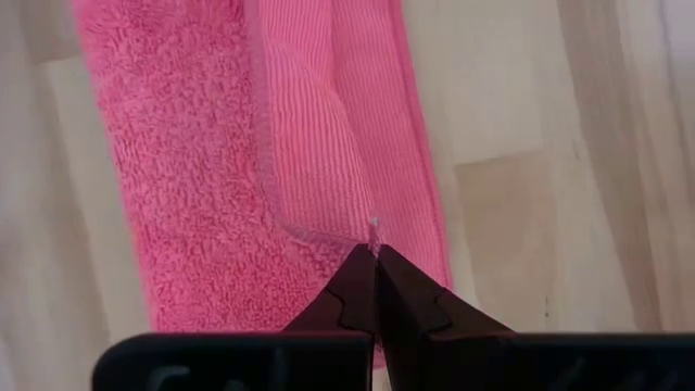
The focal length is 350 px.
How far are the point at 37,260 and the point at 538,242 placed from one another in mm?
244

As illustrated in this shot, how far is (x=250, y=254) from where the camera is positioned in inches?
6.53

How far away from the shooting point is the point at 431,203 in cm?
16.9

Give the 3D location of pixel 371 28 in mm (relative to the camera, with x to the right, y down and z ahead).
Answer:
(12, -80, 167)

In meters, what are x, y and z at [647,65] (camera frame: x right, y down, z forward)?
(0.150, -0.066, 0.174)

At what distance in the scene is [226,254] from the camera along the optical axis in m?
0.17

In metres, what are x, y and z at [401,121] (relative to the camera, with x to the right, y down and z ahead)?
(0.026, -0.036, 0.168)

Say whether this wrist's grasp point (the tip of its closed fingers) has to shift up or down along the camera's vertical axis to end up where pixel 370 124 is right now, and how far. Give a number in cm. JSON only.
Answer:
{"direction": "up", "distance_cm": 5.3}

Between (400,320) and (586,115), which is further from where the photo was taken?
(586,115)

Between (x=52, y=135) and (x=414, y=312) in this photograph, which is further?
(x=52, y=135)

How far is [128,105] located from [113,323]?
0.343ft

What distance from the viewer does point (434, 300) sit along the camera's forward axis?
0.07 meters

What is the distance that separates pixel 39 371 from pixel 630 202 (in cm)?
30.4

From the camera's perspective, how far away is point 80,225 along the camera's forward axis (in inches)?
6.52

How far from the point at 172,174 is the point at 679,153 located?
251 millimetres

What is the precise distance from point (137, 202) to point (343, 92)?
10.9 cm

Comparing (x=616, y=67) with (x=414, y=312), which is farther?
(x=616, y=67)

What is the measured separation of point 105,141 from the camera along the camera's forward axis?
164mm

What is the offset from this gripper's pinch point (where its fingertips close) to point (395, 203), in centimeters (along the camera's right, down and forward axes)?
(1.2, -1.5, 5.6)

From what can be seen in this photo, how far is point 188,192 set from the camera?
0.16m

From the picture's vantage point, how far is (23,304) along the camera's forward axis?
0.17 metres

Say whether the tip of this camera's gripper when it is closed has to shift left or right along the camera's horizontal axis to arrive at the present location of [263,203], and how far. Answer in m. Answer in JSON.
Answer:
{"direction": "left", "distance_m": 0.050}

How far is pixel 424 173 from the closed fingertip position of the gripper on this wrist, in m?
0.07

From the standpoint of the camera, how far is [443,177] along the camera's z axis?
172 mm

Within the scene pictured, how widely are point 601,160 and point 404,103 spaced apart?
10.4 cm
